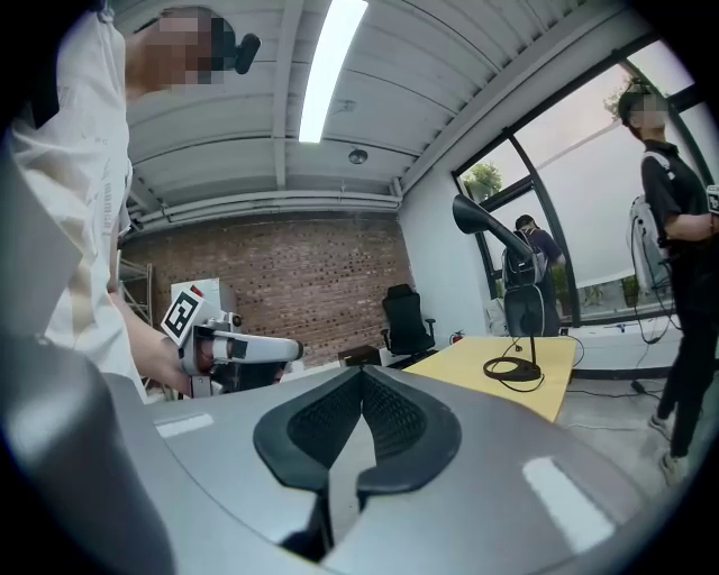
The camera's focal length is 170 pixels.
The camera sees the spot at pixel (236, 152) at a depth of 1.3 meters.
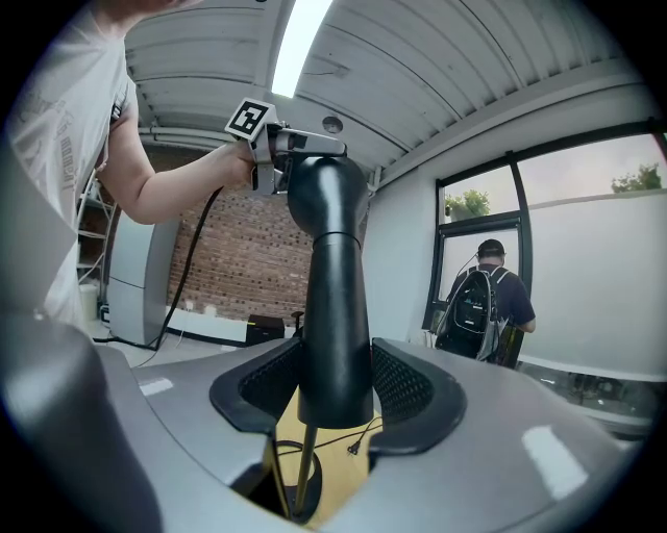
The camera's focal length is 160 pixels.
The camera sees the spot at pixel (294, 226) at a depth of 2.1 meters.
